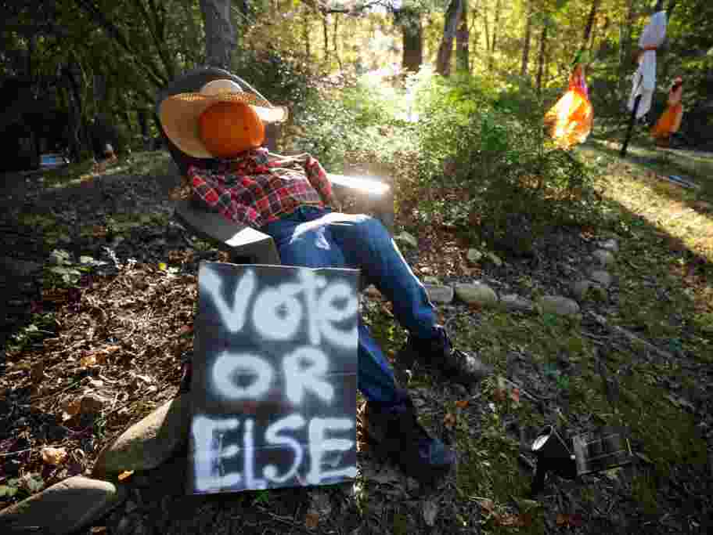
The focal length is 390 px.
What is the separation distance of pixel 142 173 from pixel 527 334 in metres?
5.50

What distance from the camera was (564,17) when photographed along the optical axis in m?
15.4

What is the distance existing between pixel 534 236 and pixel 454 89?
344 centimetres

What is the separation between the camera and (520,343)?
8.17 feet

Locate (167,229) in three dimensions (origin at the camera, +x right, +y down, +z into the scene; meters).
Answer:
(-1.73, -0.34, 3.58)

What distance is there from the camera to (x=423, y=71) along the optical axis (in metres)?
5.99

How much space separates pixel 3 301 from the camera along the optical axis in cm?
230

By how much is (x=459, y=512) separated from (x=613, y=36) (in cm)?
2066

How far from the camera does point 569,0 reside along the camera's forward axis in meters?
13.1

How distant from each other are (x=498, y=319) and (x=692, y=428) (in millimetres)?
1134

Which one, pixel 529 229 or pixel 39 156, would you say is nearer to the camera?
pixel 529 229

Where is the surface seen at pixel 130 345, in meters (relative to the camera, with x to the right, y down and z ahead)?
(-1.24, 0.42, 2.14)

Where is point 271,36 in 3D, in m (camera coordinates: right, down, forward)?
(-1.13, -3.05, 5.18)

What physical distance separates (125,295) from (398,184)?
238 cm

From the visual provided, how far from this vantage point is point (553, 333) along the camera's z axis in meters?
2.64

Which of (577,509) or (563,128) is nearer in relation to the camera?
(577,509)

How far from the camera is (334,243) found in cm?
187

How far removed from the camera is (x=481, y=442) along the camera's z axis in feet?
6.03

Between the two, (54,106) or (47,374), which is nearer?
(47,374)

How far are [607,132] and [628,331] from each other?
1235 centimetres

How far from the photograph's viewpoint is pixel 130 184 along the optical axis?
16.5ft

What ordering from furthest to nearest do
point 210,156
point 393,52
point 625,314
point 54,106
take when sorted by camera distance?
point 54,106
point 393,52
point 625,314
point 210,156

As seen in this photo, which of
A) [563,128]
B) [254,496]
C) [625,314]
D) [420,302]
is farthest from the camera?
[563,128]
